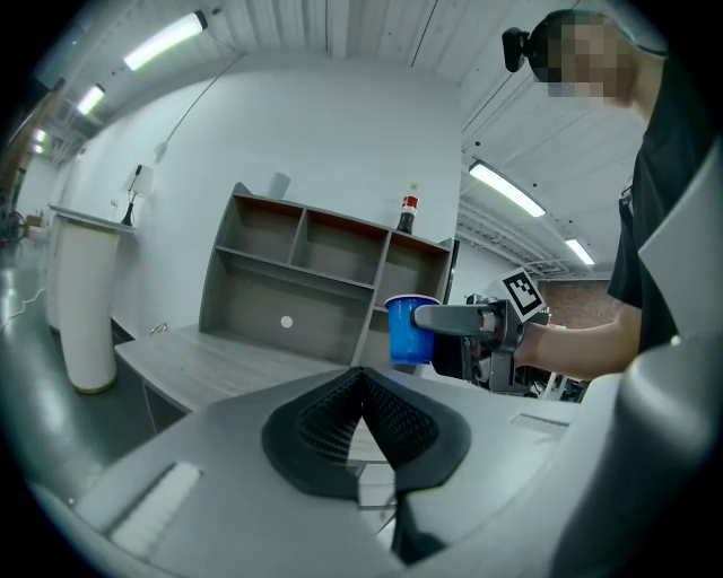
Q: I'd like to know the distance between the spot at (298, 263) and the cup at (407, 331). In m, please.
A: About 0.557 meters.
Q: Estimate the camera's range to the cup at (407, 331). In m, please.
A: I'd say 0.190 meters.
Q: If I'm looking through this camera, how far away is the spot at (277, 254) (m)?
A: The spot at (277, 254) sits about 0.663 meters away.
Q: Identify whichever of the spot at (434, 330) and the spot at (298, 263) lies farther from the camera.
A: It's the spot at (298, 263).
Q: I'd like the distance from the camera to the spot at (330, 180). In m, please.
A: Roughly 0.693 meters.
